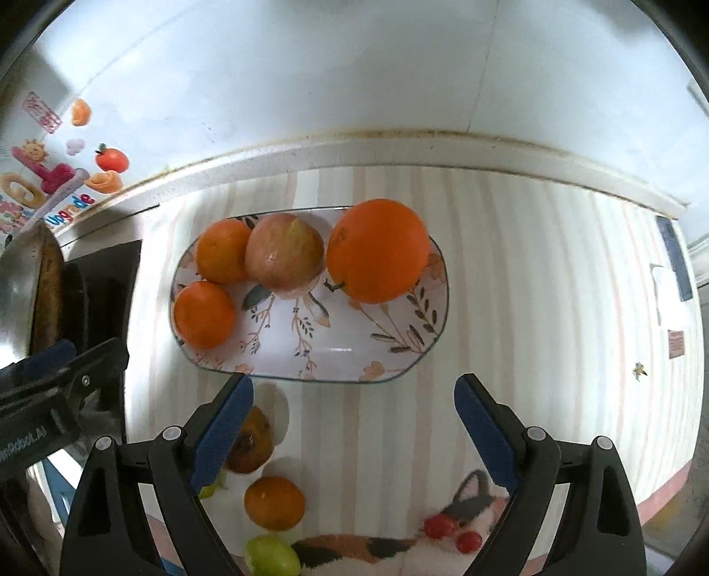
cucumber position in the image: not in this picture
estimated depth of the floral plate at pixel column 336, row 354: 9 inches
